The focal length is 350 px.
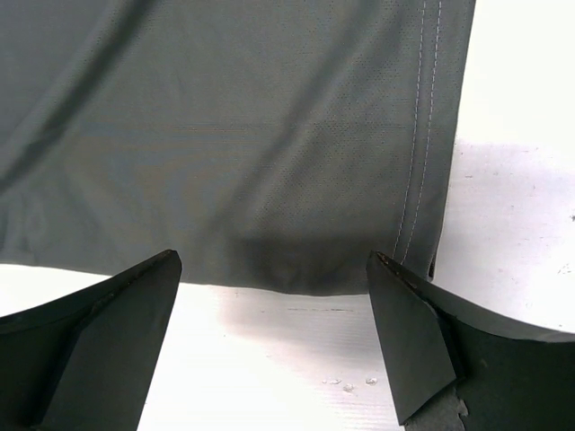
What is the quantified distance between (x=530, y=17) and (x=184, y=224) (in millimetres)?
193

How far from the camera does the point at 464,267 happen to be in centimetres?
17.9

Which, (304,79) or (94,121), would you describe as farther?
(94,121)

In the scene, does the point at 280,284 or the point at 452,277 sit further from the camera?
the point at 280,284

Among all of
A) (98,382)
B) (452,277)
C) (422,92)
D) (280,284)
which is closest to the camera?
(98,382)

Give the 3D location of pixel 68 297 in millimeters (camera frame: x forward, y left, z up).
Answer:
(93, 59, -21)

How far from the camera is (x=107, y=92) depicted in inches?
7.54

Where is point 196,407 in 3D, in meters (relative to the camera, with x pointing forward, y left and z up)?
(0.255, 0.067, -0.136)

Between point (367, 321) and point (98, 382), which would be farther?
point (367, 321)

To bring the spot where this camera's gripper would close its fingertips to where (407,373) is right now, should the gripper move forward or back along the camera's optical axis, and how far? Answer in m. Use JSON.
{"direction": "back", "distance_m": 0.048}

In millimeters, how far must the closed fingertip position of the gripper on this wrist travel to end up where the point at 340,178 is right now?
59

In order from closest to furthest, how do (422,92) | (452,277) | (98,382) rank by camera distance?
1. (98,382)
2. (422,92)
3. (452,277)

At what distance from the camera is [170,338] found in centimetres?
24.0

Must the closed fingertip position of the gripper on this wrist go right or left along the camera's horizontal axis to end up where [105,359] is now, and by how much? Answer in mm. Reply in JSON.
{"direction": "left", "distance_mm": 41}

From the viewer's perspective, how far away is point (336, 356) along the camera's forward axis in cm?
21.4

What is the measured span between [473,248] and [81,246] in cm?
23.7

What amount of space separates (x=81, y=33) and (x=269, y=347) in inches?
8.12

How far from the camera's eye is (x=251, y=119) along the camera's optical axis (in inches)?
7.11

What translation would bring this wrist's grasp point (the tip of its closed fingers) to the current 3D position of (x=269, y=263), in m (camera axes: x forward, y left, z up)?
(0.054, 0.004, -0.008)

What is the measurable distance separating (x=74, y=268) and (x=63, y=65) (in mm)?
129

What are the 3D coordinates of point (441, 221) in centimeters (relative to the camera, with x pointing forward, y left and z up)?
(17.5, -7.7, 0.0)

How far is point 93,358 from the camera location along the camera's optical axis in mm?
85

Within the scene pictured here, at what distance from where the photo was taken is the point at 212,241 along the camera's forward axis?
0.679ft

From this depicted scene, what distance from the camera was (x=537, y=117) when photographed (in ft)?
0.499

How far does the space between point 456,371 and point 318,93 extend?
0.136m

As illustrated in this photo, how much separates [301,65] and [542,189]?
126 millimetres

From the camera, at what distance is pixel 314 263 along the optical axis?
7.77 inches
